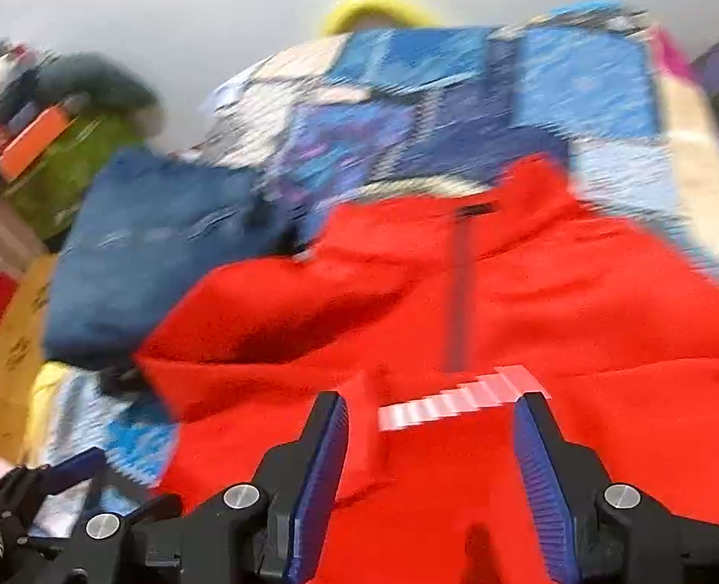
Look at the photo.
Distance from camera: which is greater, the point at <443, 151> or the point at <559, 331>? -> point at <443, 151>
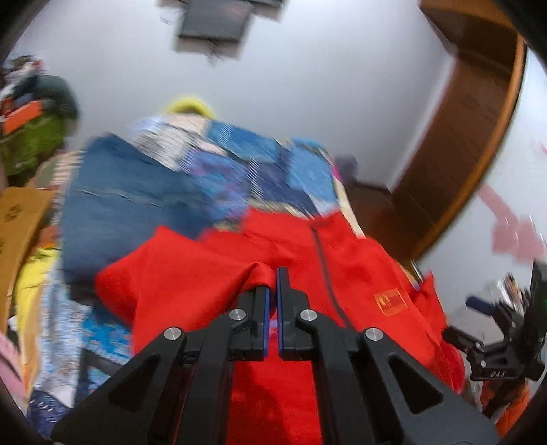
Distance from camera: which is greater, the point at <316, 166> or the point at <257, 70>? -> point at <257, 70>
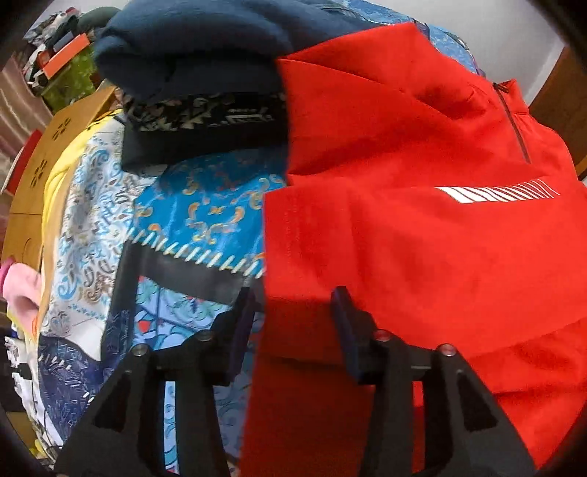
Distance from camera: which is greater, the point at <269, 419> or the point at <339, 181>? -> point at <339, 181>
